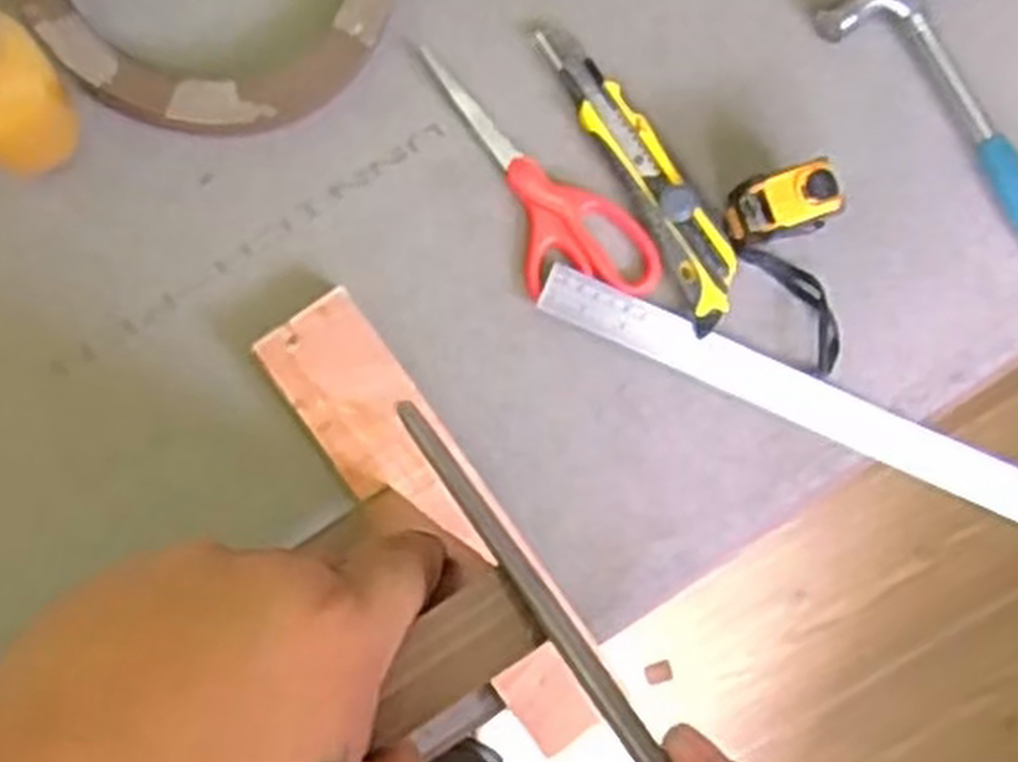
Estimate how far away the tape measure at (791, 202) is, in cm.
63.5
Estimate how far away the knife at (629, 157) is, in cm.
63.9
